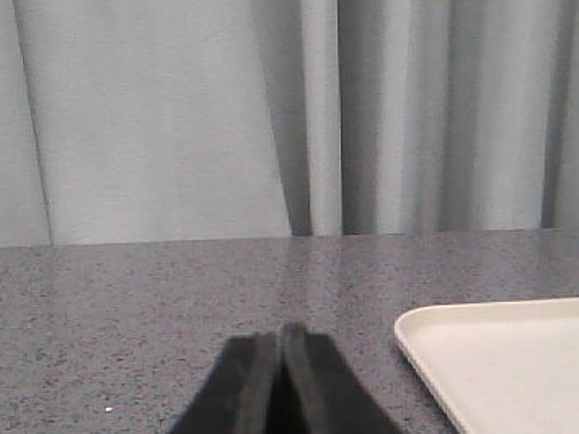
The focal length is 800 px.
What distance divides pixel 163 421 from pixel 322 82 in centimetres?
34.5

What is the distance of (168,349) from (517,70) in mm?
380

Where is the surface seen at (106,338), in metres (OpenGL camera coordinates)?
(-0.103, -0.069, -0.452)

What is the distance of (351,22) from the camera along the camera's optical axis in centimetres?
64.9

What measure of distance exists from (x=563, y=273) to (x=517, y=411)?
220 millimetres

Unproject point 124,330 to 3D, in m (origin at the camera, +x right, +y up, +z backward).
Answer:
(-0.095, -0.066, -0.463)

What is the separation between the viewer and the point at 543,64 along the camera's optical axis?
2.159 feet

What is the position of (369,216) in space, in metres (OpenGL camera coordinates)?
(0.068, 0.001, -0.684)

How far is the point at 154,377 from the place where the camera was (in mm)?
404

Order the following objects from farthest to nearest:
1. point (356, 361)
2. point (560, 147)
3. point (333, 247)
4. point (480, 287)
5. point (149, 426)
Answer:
point (560, 147) > point (333, 247) > point (480, 287) > point (356, 361) > point (149, 426)

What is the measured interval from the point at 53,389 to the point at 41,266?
199 mm

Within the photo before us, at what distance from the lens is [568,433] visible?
347 mm

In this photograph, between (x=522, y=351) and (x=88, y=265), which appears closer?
(x=522, y=351)

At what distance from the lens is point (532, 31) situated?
25.26 inches

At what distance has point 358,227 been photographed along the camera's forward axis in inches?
27.21

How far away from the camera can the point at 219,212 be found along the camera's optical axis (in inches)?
25.16

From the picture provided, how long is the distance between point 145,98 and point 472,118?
0.274 meters

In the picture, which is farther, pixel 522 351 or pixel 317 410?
pixel 522 351

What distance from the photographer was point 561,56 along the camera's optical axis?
0.684m

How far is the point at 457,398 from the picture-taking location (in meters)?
0.376

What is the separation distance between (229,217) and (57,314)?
189 mm

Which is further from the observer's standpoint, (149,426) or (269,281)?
(269,281)

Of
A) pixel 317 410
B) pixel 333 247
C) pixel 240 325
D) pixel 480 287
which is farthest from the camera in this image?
pixel 333 247
